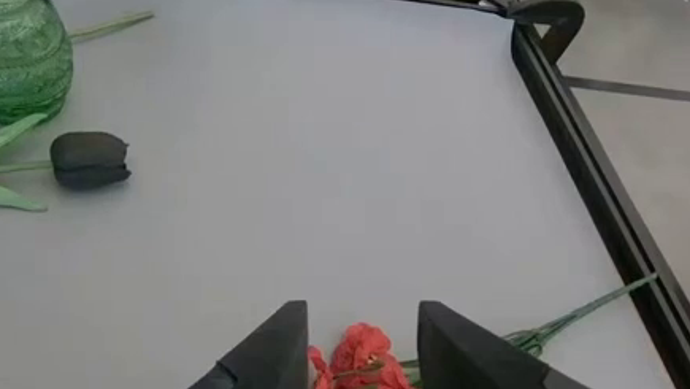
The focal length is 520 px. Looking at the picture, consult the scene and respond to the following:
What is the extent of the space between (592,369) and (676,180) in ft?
6.585

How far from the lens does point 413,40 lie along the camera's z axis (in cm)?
51.5

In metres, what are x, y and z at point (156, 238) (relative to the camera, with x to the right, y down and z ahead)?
(-0.118, 0.028, 0.312)

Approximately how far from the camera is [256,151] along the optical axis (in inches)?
14.84

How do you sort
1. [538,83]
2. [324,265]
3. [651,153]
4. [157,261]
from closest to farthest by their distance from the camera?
[157,261] < [324,265] < [538,83] < [651,153]

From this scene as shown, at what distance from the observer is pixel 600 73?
2.337 meters

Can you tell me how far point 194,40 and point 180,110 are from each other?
0.267 ft

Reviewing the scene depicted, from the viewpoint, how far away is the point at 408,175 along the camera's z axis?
15.96 inches

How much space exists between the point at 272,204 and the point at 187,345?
114mm

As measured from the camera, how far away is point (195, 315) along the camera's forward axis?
0.290 meters

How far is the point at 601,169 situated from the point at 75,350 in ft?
1.387

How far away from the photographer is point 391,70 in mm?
477

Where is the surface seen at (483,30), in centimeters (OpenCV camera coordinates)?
(14.3, -16.9, 55.7)

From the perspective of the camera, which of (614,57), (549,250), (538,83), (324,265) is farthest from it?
(614,57)

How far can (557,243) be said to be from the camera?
405 mm

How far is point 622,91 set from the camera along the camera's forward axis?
231.3 cm

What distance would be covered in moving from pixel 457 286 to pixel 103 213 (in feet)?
0.779

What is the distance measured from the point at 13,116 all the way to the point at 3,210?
0.064 m

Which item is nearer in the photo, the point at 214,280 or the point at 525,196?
the point at 214,280

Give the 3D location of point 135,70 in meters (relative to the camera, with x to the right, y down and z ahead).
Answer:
(-0.162, -0.095, 0.393)

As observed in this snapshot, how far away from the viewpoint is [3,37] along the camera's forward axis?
28.7 cm

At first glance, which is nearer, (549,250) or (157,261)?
(157,261)

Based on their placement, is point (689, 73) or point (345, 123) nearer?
point (345, 123)
